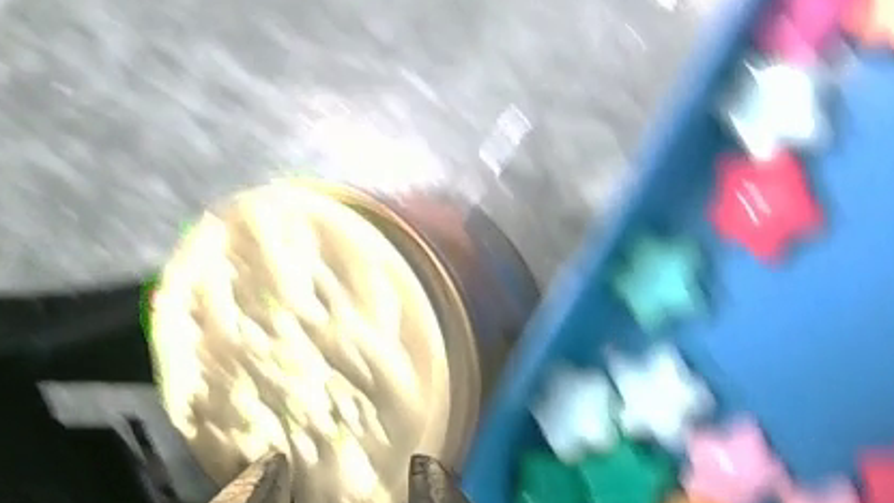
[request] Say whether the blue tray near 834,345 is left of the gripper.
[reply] No.
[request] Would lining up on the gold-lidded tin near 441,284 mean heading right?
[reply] Yes.
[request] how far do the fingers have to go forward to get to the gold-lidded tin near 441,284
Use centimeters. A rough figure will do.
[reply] 5 centimeters.
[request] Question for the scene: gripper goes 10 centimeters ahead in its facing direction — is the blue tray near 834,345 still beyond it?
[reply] No.
